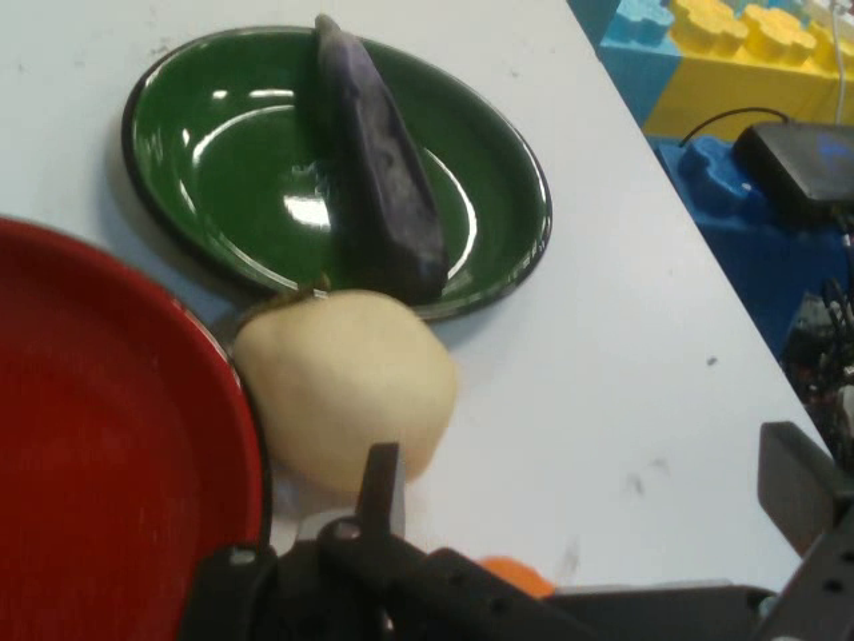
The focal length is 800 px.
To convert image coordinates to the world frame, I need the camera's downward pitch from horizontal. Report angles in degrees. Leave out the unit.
46
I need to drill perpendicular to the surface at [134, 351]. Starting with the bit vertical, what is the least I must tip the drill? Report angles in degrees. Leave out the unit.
46
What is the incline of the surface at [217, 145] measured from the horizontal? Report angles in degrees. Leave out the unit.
10
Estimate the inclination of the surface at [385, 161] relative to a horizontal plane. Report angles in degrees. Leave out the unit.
6
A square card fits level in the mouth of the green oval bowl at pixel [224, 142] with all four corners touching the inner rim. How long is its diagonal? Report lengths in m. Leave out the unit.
0.210
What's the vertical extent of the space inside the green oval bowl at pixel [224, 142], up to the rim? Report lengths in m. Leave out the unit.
0.031
